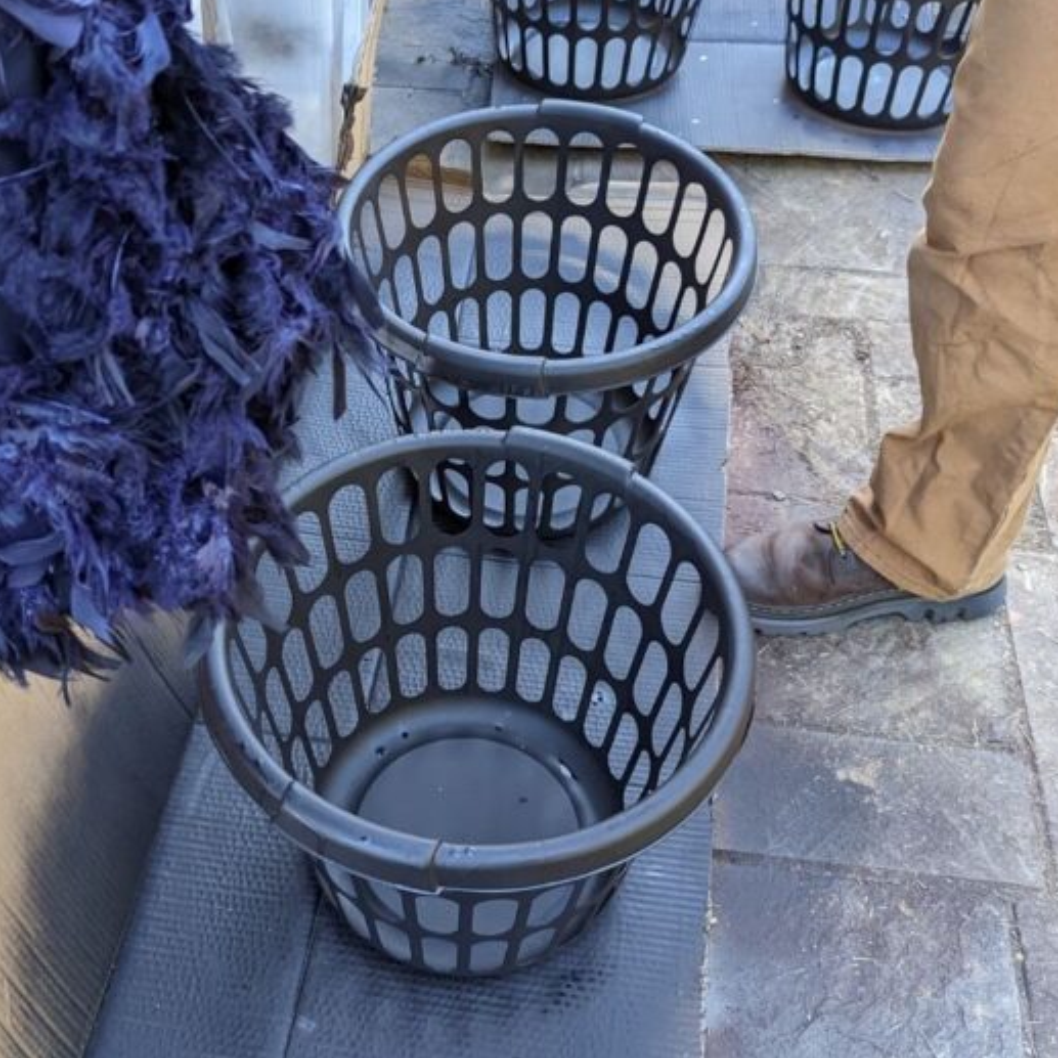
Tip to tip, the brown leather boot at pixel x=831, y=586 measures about 0.25 m.
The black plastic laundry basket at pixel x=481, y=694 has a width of 0.42 m.
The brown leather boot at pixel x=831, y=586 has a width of 0.09 m.
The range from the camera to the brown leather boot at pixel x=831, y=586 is 1.38 m.
